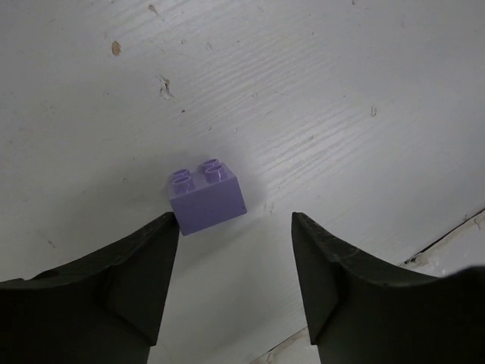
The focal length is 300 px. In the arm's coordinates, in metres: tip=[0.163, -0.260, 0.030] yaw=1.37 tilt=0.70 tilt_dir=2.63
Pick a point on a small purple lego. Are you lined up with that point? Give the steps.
Small purple lego: pixel (207, 196)
Going straight down, the gripper lands at: (233, 218)
Gap right in the image ≈ -0.013 m
Gap up in the image ≈ 0.016 m
Image right, in the arm's axes = (cos(yaw), sin(yaw)) = (cos(1.37), sin(1.37)) = (0.199, 0.980)
Image up, in the arm's axes = (-sin(yaw), cos(yaw)) = (-0.980, 0.199)
Move = gap right * image right + gap up * image up = -0.013 * (0.199, 0.980) + 0.016 * (-0.980, 0.199) = (-0.018, -0.010) m
Goal = tip + move = (0.163, -0.260) + (-0.018, -0.010) = (0.145, -0.270) m
Distance to move = sqrt((-0.018)^2 + (-0.010)^2) = 0.021 m
Lined up (within 0.02 m)? 0.021 >= 0.02, so no
